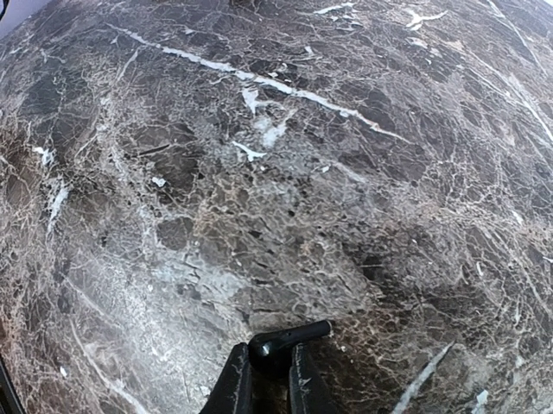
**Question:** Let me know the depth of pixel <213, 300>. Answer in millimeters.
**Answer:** ~112 mm.

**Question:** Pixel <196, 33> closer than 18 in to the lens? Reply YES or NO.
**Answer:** YES.

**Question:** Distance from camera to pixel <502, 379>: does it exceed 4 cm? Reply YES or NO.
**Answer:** YES.

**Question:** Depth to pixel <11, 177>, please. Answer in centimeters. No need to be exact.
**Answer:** ~15 cm.

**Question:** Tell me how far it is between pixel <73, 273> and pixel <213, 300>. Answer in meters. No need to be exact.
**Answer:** ~0.07 m.

